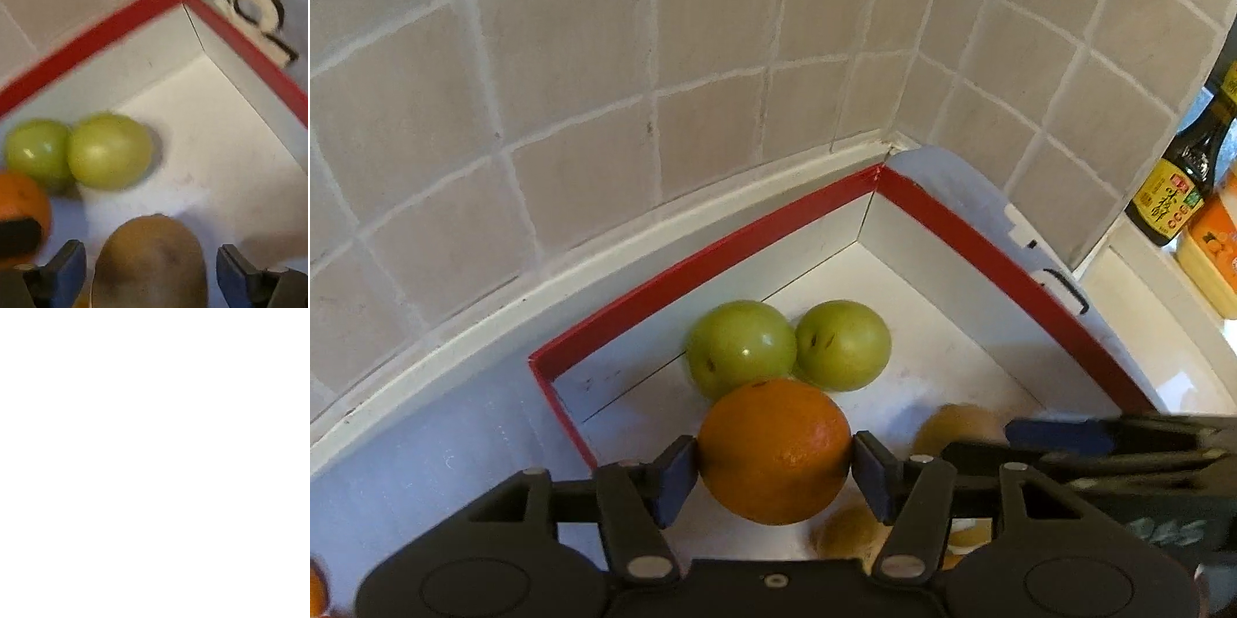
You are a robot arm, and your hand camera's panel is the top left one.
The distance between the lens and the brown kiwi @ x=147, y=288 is 114 mm.
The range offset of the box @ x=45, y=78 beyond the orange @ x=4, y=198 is 62 mm.
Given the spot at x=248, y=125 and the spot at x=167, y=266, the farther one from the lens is the spot at x=248, y=125.
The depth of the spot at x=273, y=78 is 165 mm.
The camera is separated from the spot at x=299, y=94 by 146 mm.
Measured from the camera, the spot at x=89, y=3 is 292 mm away.
